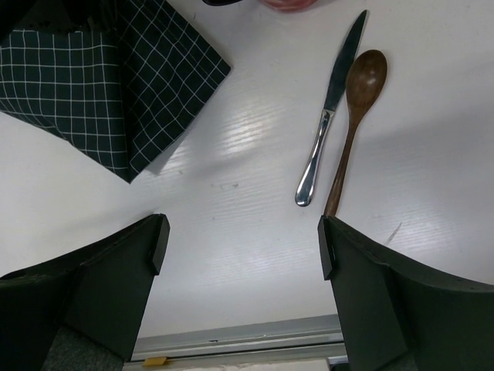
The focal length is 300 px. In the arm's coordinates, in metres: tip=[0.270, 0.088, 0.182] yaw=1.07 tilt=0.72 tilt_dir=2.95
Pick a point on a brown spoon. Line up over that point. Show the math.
Brown spoon: pixel (367, 73)
Spot straight below the gripper: (292, 171)
Offset right in the image ~ 0.066 m
Offset up in the image ~ 0.091 m
Image right, in the arm's axes = (cos(yaw), sin(yaw)) = (cos(1.07), sin(1.07)) = (0.480, 0.877)
Image up, in the arm's axes = (-sin(yaw), cos(yaw)) = (-0.877, 0.480)
Move = offset right * image right + offset up * image up = 0.066 * (0.480, 0.877) + 0.091 * (-0.877, 0.480) = (-0.048, 0.102) m
New position = tip + move = (0.270, 0.088) + (-0.048, 0.102) = (0.222, 0.190) m
Distance to move = sqrt((-0.048)**2 + 0.102**2) = 0.113 m
Lined up to begin with (within 0.02 m)? 0.113 >= 0.02, so no
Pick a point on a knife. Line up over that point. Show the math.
Knife: pixel (345, 58)
Spot straight below the gripper: (292, 171)
Offset right in the image ~ 0.046 m
Offset up in the image ~ 0.107 m
Image right, in the arm's axes = (cos(yaw), sin(yaw)) = (cos(1.07), sin(1.07)) = (0.480, 0.877)
Image up, in the arm's axes = (-sin(yaw), cos(yaw)) = (-0.877, 0.480)
Move = offset right * image right + offset up * image up = 0.046 * (0.480, 0.877) + 0.107 * (-0.877, 0.480) = (-0.072, 0.092) m
New position = tip + move = (0.270, 0.088) + (-0.072, 0.092) = (0.198, 0.180) m
Distance to move = sqrt((-0.072)**2 + 0.092**2) = 0.117 m
Lined up to begin with (within 0.02 m)? 0.117 >= 0.02, so no
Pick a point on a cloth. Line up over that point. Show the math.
Cloth: pixel (119, 93)
Spot straight below the gripper: (292, 171)
Offset right in the image ~ -0.170 m
Offset up in the image ~ 0.078 m
Image right, in the arm's axes = (cos(yaw), sin(yaw)) = (cos(1.07), sin(1.07)) = (0.480, 0.877)
Image up, in the arm's axes = (-sin(yaw), cos(yaw)) = (-0.877, 0.480)
Move = offset right * image right + offset up * image up = -0.170 * (0.480, 0.877) + 0.078 * (-0.877, 0.480) = (-0.150, -0.112) m
New position = tip + move = (0.270, 0.088) + (-0.150, -0.112) = (0.120, -0.024) m
Distance to move = sqrt((-0.150)**2 + (-0.112)**2) = 0.187 m
Lined up to begin with (within 0.02 m)? 0.187 >= 0.02, so no
